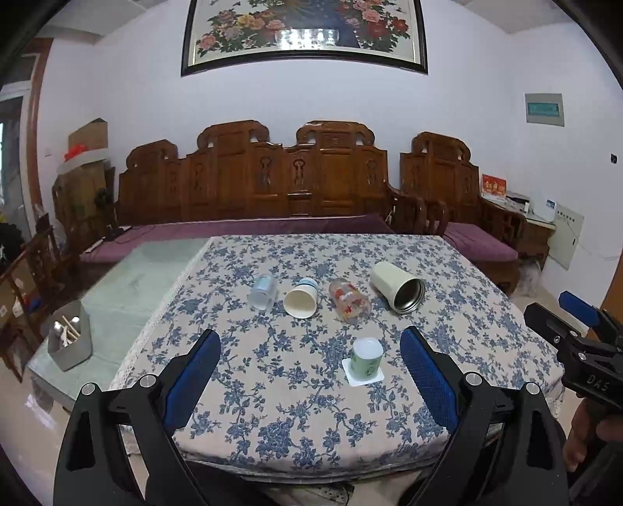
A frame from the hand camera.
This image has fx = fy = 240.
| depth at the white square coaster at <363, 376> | 35.9 cm. |
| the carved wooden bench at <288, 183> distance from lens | 151.5 cm. |
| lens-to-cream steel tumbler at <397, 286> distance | 48.6 cm. |
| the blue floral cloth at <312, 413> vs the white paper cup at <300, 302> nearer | The blue floral cloth. |
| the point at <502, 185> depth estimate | 144.5 cm. |
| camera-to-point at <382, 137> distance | 145.3 cm. |
